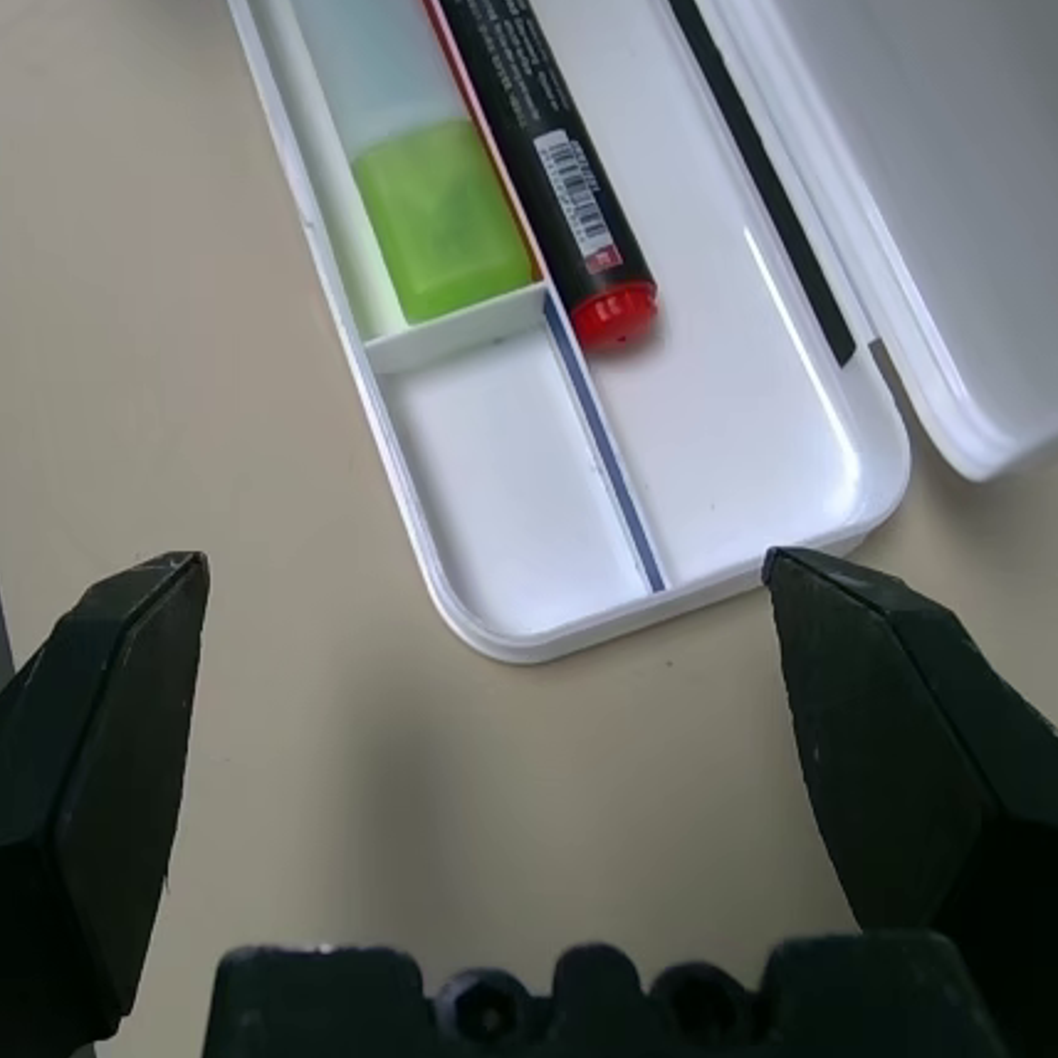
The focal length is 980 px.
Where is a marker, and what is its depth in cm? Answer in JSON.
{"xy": [540, 114], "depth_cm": 18.6}
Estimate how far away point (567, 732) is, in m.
0.174
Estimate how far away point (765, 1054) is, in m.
0.056
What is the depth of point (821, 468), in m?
0.175
